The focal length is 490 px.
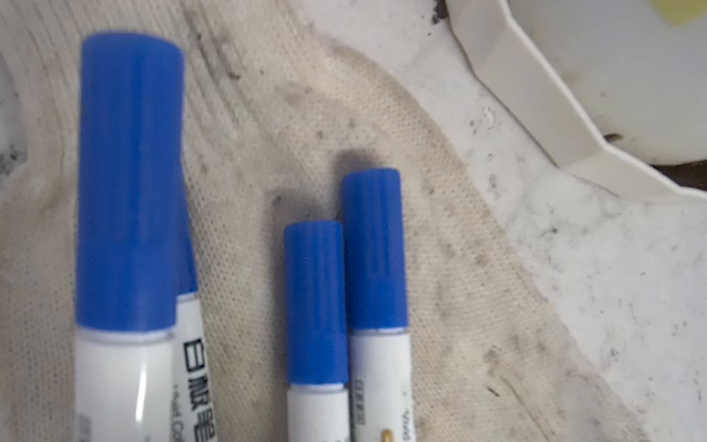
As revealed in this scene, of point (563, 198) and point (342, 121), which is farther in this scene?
point (563, 198)

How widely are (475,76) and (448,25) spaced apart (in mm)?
15

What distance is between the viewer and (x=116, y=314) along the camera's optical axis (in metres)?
0.055

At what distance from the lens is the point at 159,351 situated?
0.057 m

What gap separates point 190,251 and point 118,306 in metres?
0.044

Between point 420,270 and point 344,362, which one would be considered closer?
point 344,362

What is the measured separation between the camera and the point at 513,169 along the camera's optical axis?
6.48 inches

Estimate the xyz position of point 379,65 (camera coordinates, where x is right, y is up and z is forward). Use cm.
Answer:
(0.4, 3.6, 14.0)

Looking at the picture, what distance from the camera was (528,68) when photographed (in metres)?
0.152

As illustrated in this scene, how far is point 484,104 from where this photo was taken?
163mm

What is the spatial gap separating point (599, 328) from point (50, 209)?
0.158 m

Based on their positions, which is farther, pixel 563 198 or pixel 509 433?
pixel 563 198

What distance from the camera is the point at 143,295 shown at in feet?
0.185

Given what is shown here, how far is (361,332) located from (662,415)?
0.373ft

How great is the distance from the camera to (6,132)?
0.097 meters

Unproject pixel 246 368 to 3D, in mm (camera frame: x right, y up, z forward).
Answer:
(-24, -31, 109)

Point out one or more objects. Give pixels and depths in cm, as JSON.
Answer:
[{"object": "dirty knit glove", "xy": [477, 340], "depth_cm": 14.3}]

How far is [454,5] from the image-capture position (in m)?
0.156
